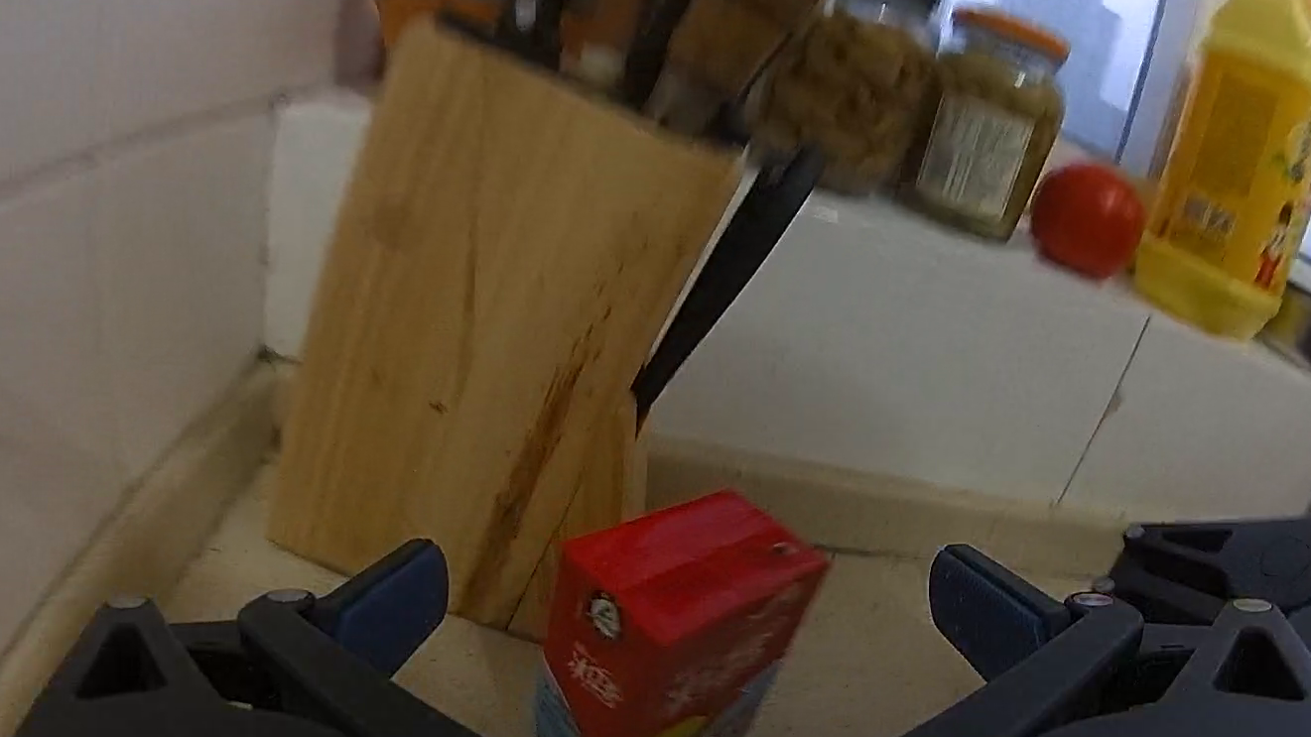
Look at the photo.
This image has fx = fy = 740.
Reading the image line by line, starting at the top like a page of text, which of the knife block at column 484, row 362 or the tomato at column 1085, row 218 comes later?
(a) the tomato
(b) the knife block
b
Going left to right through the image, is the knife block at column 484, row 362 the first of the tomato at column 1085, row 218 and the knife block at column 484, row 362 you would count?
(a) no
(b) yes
b
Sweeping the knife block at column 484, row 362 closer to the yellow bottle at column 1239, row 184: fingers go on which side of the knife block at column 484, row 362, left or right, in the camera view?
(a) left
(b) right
a
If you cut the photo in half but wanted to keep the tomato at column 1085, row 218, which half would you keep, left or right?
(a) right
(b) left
a
